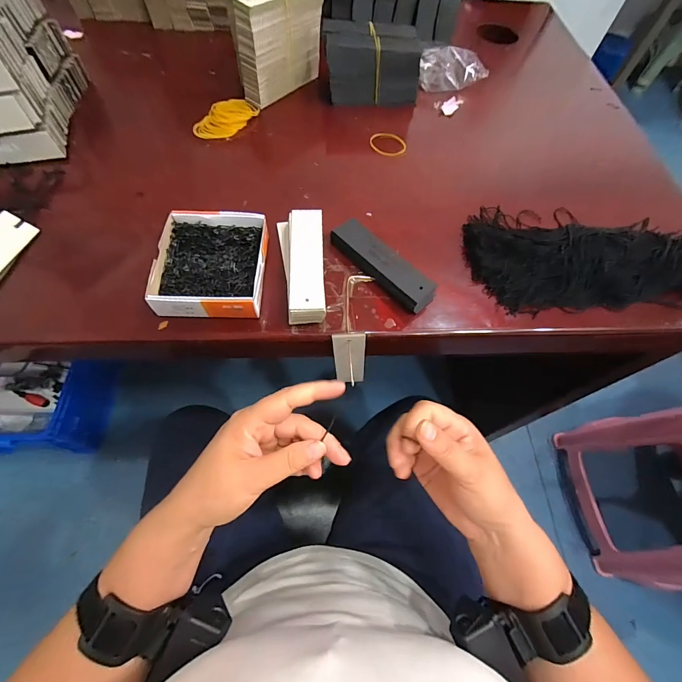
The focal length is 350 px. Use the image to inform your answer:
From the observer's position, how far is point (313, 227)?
0.37 meters

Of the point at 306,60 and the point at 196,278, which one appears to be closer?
the point at 196,278

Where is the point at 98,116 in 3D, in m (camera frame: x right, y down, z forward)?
(-0.354, -0.328, 0.509)

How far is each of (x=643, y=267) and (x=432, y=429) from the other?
32.3 cm

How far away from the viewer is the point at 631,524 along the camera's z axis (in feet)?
3.35

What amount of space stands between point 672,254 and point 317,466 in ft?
1.42

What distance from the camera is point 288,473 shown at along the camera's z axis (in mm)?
251

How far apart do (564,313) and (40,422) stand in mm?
1127

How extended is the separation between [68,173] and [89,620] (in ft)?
1.54

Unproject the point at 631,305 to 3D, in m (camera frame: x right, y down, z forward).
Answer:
(0.311, -0.038, 0.373)

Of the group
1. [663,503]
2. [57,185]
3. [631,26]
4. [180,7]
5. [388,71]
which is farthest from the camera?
[631,26]

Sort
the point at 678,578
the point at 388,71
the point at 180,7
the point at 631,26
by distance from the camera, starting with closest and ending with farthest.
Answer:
the point at 388,71
the point at 180,7
the point at 678,578
the point at 631,26

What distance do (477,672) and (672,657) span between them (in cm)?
115.2

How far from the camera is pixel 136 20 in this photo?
0.58m

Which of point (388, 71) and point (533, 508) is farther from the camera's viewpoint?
point (533, 508)

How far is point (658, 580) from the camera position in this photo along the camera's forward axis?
2.776 ft

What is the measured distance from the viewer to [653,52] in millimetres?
1881

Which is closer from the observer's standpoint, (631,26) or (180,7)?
(180,7)

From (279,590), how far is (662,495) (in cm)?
114.7

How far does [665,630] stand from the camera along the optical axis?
882 millimetres

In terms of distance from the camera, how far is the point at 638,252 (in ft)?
1.25

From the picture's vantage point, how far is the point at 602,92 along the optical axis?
57.9 centimetres

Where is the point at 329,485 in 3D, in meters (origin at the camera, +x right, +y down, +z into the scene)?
(-0.020, 0.241, 0.583)
